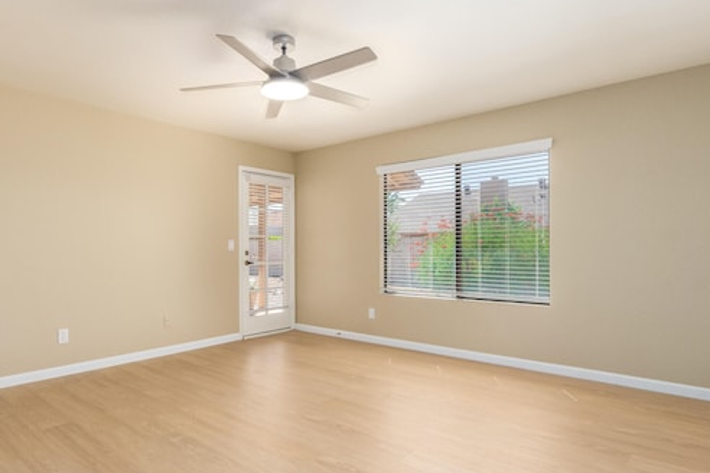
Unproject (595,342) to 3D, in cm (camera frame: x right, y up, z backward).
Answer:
(198, -89, -370)

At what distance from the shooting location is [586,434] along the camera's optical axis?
104 inches

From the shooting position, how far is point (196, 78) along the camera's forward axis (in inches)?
128

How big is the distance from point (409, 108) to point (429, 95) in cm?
37

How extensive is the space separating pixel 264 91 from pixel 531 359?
3.25m

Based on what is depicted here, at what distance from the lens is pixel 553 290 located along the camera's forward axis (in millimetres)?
3911

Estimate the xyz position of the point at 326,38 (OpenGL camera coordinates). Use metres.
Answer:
(-0.19, 1.24, -2.72)

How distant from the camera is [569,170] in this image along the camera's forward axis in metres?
3.86

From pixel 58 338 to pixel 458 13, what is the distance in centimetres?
398

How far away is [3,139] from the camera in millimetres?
3273

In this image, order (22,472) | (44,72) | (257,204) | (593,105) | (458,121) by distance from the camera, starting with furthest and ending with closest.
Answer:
(257,204) > (458,121) > (593,105) > (44,72) > (22,472)

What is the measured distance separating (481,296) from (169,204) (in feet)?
11.0

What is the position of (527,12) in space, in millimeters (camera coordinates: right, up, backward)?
(958, 1258, -2523)

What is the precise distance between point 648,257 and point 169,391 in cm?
387

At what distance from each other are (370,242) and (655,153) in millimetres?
2786

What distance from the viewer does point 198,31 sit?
2.57 meters

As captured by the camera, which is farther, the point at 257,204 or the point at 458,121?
the point at 257,204

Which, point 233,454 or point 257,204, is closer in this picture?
point 233,454

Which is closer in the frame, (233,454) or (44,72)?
(233,454)

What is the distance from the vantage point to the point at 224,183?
4956 mm

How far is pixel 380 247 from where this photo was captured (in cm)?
506

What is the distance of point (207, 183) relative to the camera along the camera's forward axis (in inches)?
188

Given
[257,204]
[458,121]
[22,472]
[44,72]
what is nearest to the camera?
[22,472]
